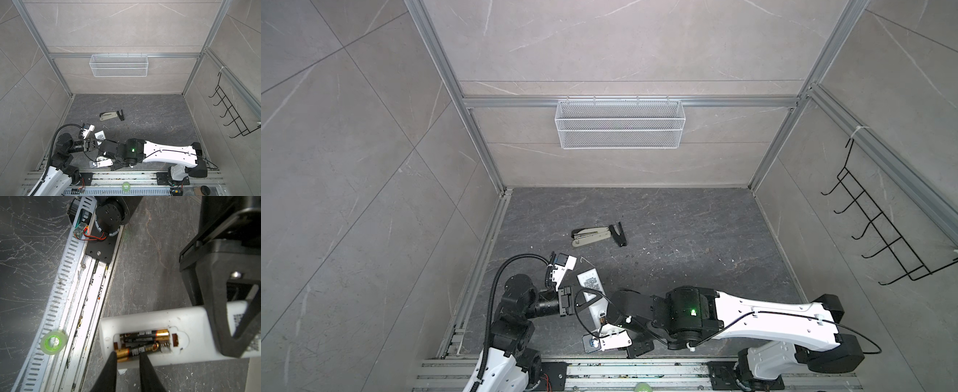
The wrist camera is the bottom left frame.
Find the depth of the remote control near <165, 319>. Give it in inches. 4.0
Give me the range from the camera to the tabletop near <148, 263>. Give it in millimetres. 358
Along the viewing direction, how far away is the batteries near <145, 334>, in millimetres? 102
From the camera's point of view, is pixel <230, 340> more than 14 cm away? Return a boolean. false
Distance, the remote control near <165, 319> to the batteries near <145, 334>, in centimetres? 2.3
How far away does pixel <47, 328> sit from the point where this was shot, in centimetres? 26.2
